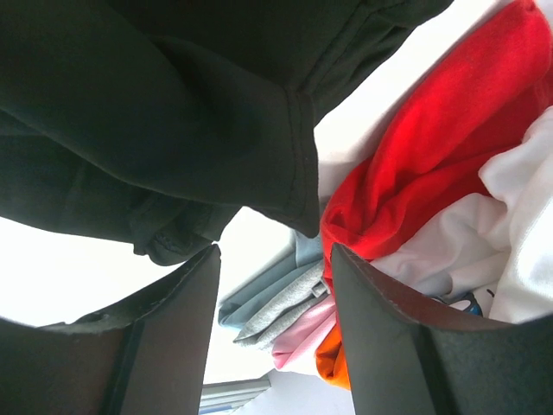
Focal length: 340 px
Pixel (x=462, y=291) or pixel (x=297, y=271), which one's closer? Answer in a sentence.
Looking at pixel (x=297, y=271) and pixel (x=462, y=291), the camera sits closer to pixel (x=462, y=291).

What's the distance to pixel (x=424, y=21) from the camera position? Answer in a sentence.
Pixel (x=424, y=21) is at a depth of 4.5 inches.

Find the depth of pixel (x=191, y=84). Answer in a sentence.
From the viewpoint of this photo, pixel (x=191, y=84) is 3.9 inches away.

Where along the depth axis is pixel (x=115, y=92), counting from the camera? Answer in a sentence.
In this image, the depth of pixel (x=115, y=92) is roughly 3.5 inches.

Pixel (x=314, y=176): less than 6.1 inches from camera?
Yes.

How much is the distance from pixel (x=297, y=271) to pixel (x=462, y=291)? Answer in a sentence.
Pixel (x=462, y=291) lies at a distance from pixel (x=297, y=271) of about 3.9 inches.

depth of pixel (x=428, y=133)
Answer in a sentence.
Along the camera's viewing axis, pixel (x=428, y=133) is 6.7 inches out.

